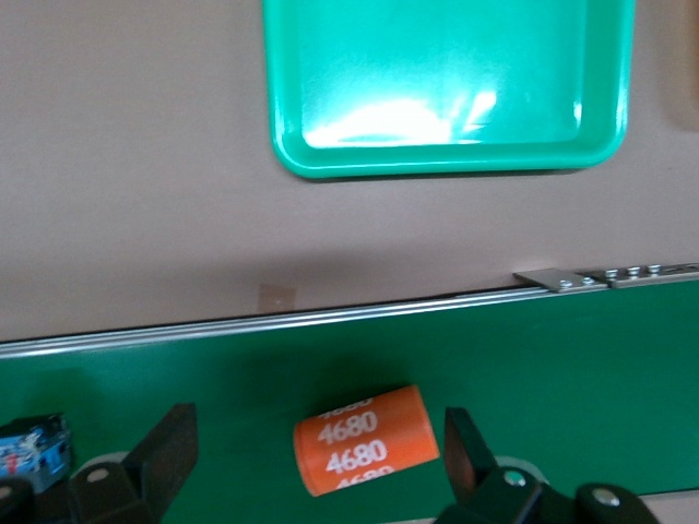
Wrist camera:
How much greater is the camera distance to the surface at [173, 203] than to the surface at [395, 406]?
It's 62 mm farther away.
How far away does the surface at [320, 457] sit from the point where this was shot?
Its depth is about 250 mm.
What's the depth of the surface at [191, 38] in this frame?
304 mm.
Please report the distance between the lens and the surface at [502, 420].
The surface at [502, 420] sits about 281 mm away.
Distance of the surface at [218, 143] from the lens?
I'd say 316 mm.
From the camera, how far is the surface at [559, 467]?
286 mm, roughly.
